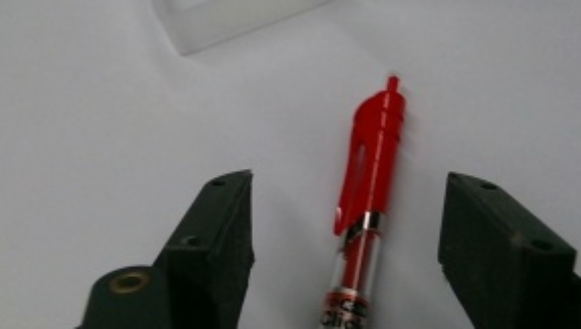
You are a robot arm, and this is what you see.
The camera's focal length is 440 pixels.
Give the depth of pixel <483, 91> relative to the camera. In centimeters, please. Round it.
About 15 cm.
Distance of the red pen at <360, 263> from the lens? In centimeters, please. Round it.
About 12 cm.
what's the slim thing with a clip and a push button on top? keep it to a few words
a click pen
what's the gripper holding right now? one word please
nothing
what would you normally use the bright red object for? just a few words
writing things down
